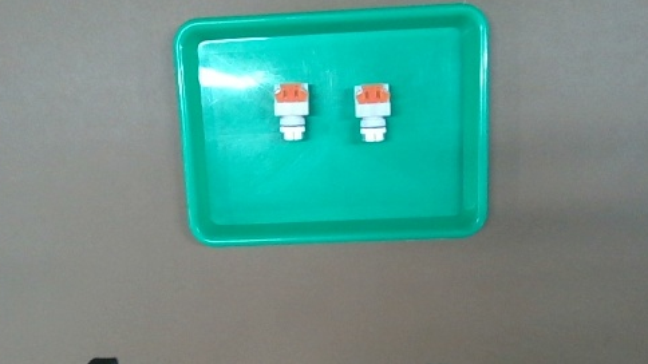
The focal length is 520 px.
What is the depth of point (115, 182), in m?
0.61
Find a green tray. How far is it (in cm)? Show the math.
Pixel: (330, 186)
Endpoints: (181, 133), (486, 119)
Size in the image = √((486 − 181)² + (133 − 119)²) = 305 px
True size ≈ 33.5 cm
Depth = focal length × true size ÷ size in the image = 520 × 33.5 ÷ 305 = 57.1 cm
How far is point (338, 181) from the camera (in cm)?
60.2
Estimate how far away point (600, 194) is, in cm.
59.4
